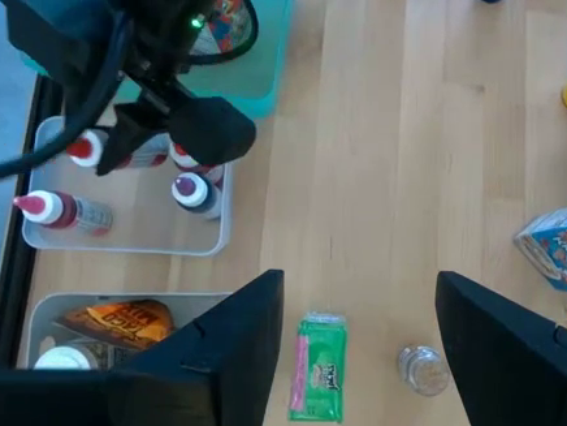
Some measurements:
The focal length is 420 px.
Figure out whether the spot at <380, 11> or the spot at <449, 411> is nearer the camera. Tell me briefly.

The spot at <449, 411> is nearer.

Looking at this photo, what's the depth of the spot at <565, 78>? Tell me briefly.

It's roughly 0.453 m from the lens.

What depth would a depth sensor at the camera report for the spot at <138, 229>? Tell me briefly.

Estimated at 0.466 m.

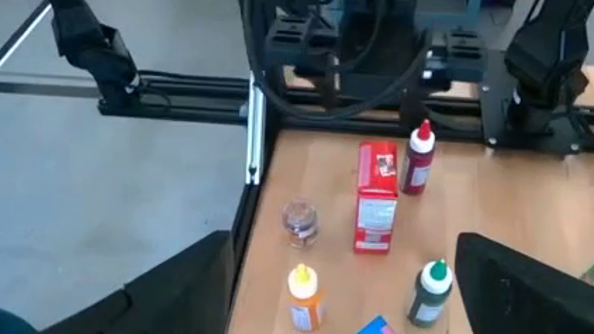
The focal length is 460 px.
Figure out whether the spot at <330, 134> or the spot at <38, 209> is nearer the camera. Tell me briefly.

The spot at <330, 134> is nearer.

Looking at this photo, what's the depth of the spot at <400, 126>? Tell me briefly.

It's roughly 0.655 m from the lens.

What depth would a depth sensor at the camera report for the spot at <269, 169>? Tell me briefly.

Estimated at 0.644 m.

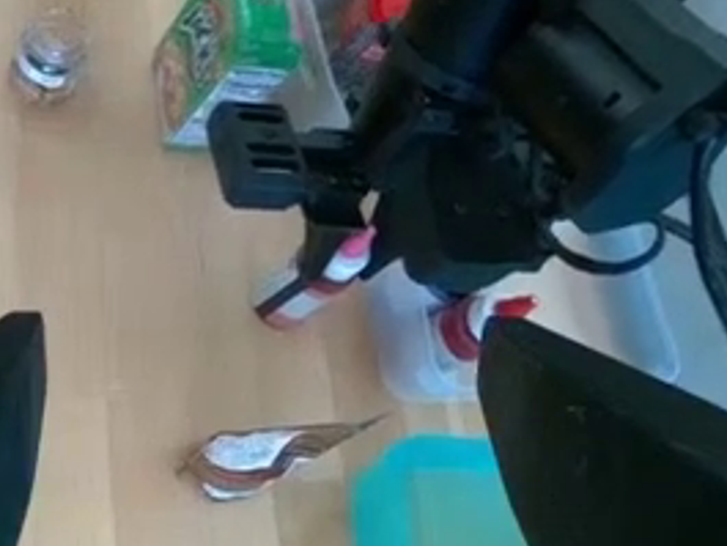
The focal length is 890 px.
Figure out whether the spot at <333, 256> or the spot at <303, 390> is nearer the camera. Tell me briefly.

The spot at <333, 256> is nearer.

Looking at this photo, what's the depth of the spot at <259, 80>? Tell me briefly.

It's roughly 0.493 m from the lens.

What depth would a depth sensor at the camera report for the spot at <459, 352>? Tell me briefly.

Estimated at 0.533 m.

